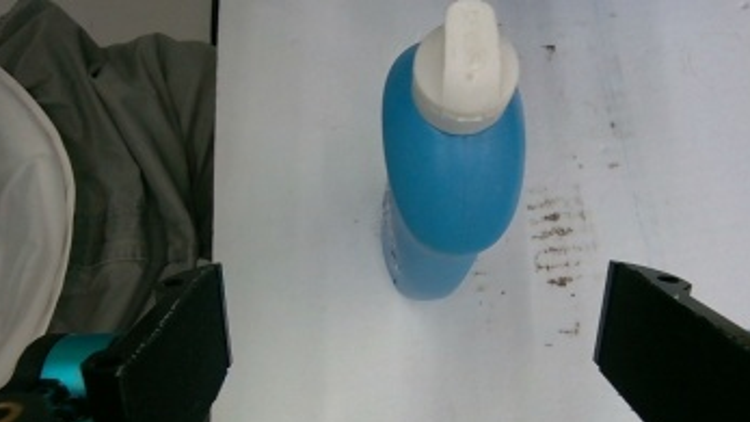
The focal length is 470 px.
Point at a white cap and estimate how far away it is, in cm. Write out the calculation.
Pixel: (465, 61)
Endpoints: (416, 67), (517, 67)
Apparent size = 517 - 416 = 101 px
True size ~ 3.2 cm
Depth = focal length * true size / apparent size = 470 * 3.2 / 101 = 14.9 cm
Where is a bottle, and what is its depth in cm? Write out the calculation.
Pixel: (452, 126)
Endpoints: (385, 149), (524, 149)
Apparent size = 524 - 385 = 139 px
True size ~ 5.0 cm
Depth = focal length * true size / apparent size = 470 * 5.0 / 139 = 16.9 cm
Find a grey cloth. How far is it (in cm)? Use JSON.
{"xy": [126, 96], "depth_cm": 36.7}
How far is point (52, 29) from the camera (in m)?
0.359
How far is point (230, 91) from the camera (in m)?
0.363
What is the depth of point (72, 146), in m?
0.368
